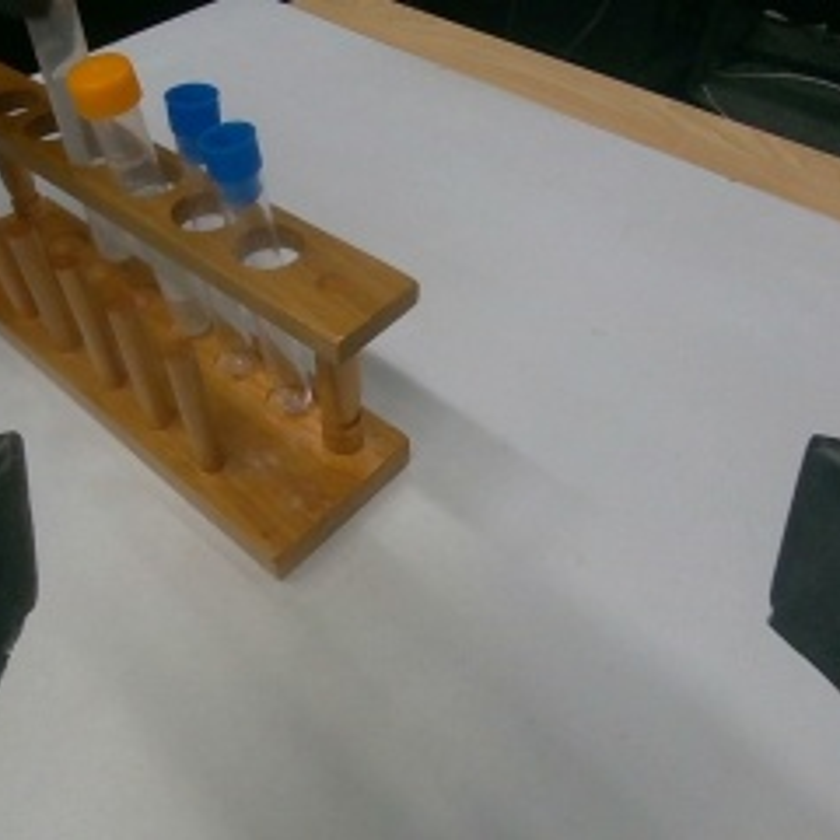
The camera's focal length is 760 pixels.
[request] Relative to the orange cap at (99, 78), which way is the wooden rack at (278, 470) in the photo: right or left?
[reply] right
[request] With the orange cap at (99, 78) as the fixed target, is the wooden rack at (278, 470) moved down or up in the image?
[reply] up
[request] Is the orange cap at (99, 78) too wide to fit between gripper fingers that open to 40mm? True or false?
[reply] false
